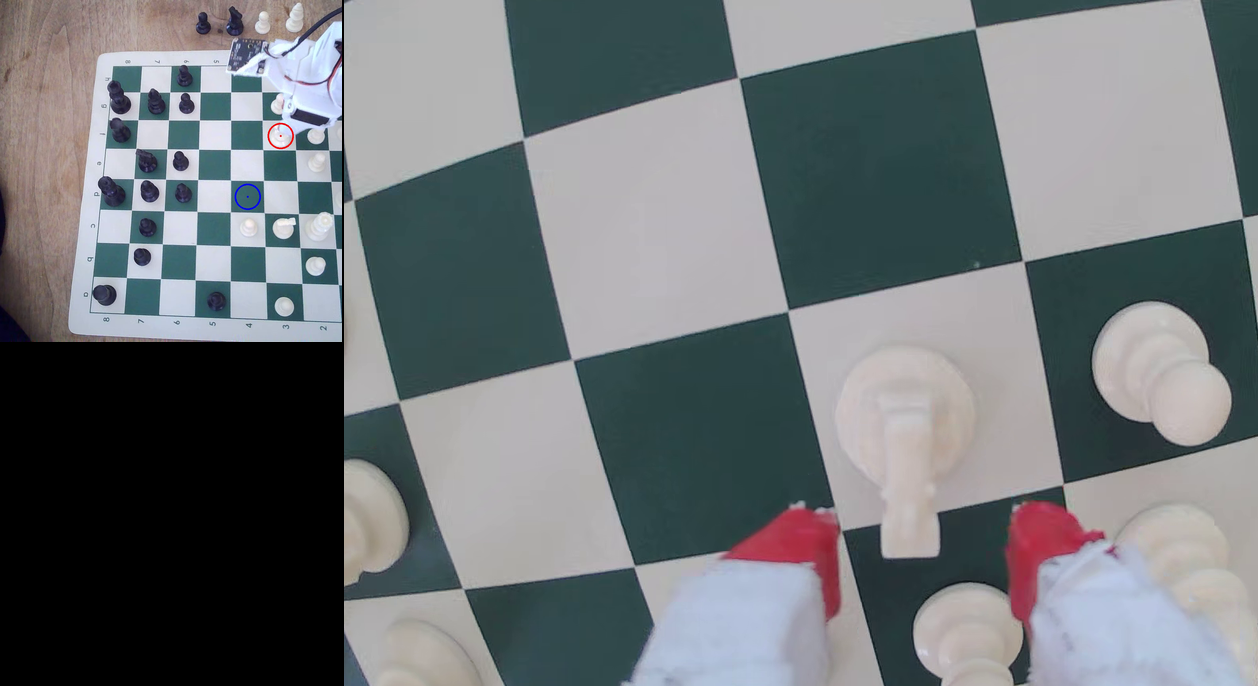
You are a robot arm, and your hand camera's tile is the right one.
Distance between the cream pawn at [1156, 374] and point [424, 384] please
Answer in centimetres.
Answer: 12.0 cm
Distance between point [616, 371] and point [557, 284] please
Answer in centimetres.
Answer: 1.7 cm
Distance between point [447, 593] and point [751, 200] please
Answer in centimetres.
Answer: 9.3 cm
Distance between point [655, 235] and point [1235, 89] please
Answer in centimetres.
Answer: 9.5 cm
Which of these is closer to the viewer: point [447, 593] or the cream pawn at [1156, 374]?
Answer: The cream pawn at [1156, 374]
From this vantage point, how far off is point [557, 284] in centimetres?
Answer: 15.4 cm
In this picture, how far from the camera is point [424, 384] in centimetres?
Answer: 15.9 cm
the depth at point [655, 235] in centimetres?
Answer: 15.1 cm
